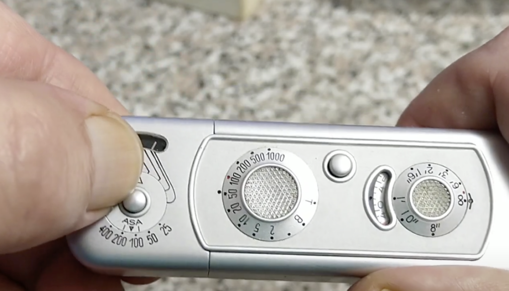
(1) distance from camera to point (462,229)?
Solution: About 15.2 centimeters
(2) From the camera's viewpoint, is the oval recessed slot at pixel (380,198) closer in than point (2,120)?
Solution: No
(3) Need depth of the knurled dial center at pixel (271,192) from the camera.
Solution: About 15.1 centimeters
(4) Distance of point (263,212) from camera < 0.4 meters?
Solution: Yes
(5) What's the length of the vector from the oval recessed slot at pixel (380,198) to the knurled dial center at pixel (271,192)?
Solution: About 2.0 centimeters
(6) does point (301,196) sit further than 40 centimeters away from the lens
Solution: No
